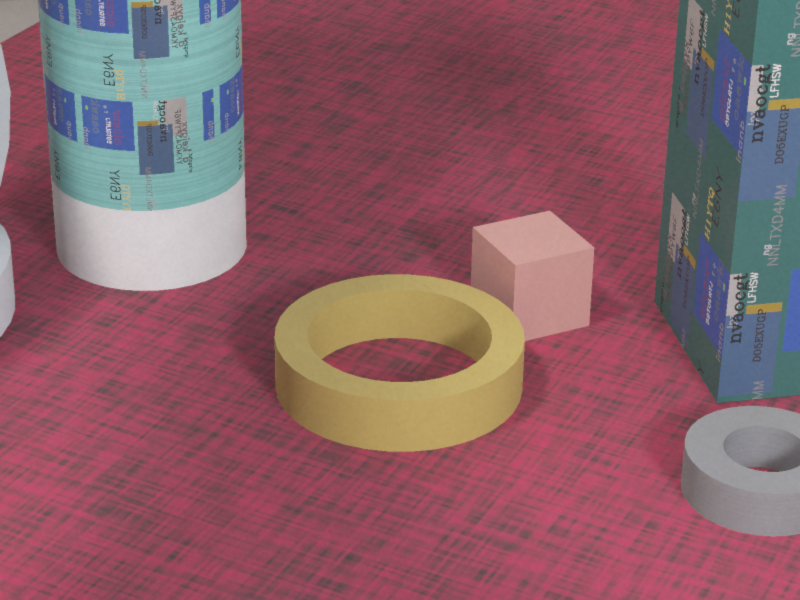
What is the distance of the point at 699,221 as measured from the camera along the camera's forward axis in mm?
869

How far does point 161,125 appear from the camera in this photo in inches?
35.66

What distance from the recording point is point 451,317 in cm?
89.7

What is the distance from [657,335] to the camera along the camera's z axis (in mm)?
915

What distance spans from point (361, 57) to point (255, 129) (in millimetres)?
112

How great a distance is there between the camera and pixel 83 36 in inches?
35.00

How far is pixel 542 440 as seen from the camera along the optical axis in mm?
841

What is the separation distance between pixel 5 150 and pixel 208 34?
101 millimetres

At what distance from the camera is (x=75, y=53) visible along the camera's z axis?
0.895m

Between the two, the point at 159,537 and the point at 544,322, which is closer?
the point at 159,537

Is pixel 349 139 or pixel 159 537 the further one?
pixel 349 139

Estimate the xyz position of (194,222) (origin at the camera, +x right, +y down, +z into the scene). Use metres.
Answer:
(-0.091, -0.034, 0.935)

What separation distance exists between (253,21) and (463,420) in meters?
0.460

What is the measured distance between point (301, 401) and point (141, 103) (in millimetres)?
154

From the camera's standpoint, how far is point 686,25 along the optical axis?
2.835 ft

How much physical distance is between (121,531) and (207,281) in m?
0.195

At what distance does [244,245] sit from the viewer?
38.41 inches

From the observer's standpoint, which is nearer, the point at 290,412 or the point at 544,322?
the point at 290,412

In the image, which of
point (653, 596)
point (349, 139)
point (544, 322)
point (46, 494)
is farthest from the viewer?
point (349, 139)

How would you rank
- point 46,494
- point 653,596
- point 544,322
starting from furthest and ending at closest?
point 544,322 > point 46,494 > point 653,596

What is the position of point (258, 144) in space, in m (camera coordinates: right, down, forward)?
(-0.073, -0.080, 1.080)

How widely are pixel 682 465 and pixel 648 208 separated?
23.6 centimetres

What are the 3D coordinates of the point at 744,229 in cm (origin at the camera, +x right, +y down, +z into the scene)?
(13.5, -2.8, 82.8)
